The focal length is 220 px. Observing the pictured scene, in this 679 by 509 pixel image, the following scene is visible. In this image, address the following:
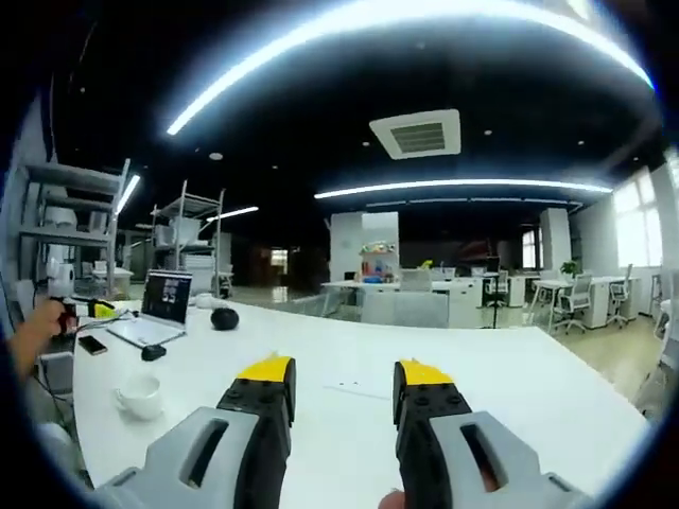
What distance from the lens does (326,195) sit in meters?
4.686

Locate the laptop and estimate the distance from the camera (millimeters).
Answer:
(157, 312), 719 millimeters

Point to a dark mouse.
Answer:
(154, 352)

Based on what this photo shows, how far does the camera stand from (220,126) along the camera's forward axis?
81.95 inches

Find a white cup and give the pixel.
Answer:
(138, 396)

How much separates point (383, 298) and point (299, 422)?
0.895 m

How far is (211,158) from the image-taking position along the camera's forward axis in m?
2.785

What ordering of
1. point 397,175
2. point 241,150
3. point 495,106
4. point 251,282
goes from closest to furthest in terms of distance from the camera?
point 495,106 < point 241,150 < point 397,175 < point 251,282

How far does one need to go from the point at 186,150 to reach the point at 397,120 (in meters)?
2.905

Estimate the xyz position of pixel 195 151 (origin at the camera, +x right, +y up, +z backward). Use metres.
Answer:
(-2.171, 1.541, -2.494)

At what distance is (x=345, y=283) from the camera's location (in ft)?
12.409

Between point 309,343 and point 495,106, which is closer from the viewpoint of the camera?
point 309,343

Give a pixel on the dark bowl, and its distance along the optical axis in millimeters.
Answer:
[224, 317], 854 millimeters

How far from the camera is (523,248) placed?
13.556ft

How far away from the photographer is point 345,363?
61.7 cm

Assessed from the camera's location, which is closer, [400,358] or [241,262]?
[400,358]

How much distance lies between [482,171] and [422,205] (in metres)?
2.203

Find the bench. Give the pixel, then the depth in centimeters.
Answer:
(499,382), 38.6 centimeters

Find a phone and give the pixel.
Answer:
(92, 344)

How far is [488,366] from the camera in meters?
0.486

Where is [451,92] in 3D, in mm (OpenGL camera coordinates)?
(1001, 1516, -1485)

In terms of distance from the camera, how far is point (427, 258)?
16.534ft

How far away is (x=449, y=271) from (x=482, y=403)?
16.087 feet
